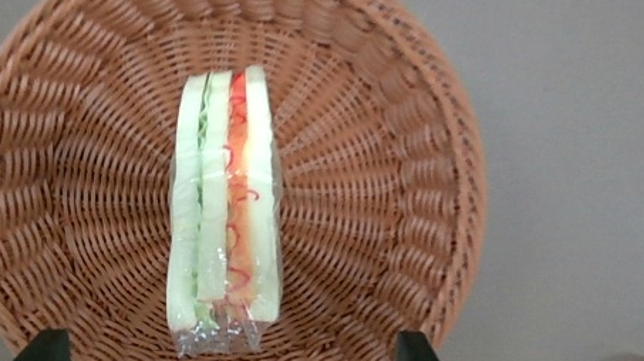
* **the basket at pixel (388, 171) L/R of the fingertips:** right
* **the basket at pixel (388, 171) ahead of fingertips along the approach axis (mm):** 187
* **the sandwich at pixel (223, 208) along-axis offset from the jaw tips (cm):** 9.3
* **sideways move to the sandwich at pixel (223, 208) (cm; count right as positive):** -1.2
